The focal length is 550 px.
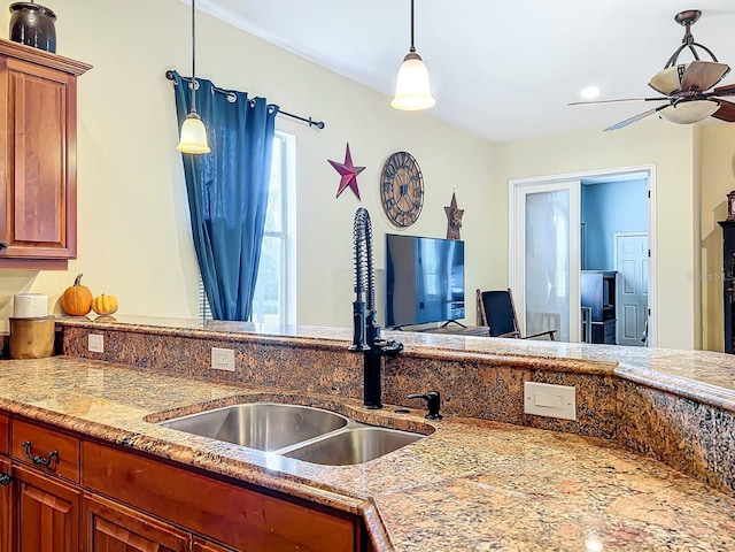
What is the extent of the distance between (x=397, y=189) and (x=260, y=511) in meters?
3.91

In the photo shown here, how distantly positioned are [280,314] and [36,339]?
1632mm

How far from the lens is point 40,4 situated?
2475 mm

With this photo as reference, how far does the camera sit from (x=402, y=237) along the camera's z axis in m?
4.48

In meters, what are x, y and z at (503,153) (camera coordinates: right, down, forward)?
(1.58, -1.42, 6.33)

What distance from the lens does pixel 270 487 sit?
1037 millimetres

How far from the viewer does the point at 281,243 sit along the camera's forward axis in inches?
149

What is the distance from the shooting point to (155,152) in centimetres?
293

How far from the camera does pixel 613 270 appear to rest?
789cm

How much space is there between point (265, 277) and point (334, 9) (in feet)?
5.60

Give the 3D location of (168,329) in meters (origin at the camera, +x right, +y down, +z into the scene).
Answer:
(-0.76, 0.20, 2.10)

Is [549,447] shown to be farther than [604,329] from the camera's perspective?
No

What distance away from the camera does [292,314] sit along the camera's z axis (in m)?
3.79

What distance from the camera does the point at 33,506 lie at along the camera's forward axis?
1.58 m

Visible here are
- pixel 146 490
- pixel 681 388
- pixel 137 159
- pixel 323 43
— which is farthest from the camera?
pixel 323 43

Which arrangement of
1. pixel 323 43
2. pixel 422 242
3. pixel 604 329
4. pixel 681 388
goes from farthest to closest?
pixel 604 329 → pixel 422 242 → pixel 323 43 → pixel 681 388

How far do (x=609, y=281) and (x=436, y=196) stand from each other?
359cm

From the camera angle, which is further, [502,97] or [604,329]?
[604,329]

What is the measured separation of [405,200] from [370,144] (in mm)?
670

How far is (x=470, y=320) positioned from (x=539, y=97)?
2376 millimetres

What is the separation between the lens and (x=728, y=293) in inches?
190

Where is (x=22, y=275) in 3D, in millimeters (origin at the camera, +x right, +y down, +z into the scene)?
(-1544, -3, 2447)

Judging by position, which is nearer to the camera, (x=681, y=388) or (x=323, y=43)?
(x=681, y=388)
